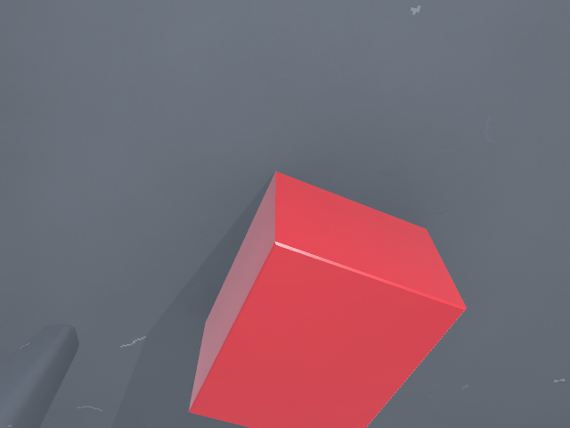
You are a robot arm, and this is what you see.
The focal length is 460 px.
**How far away does the block at pixel <321, 314> sit from the point where this was shot? [centimetres] Just the number.**
9.9

**Please determine whether the spot at pixel <472, 260> is closer to the camera than the spot at pixel <114, 398>.**
yes

**What's the as-the-crow-flies distance from the spot at pixel <113, 99> to the block at pixel <321, 314>? [centimetres] Just the number.**
6.8

**Straight-line distance, the spot at pixel <472, 260> to the spot at pixel <519, 268>? [centimetres] Just the number.**
1.5

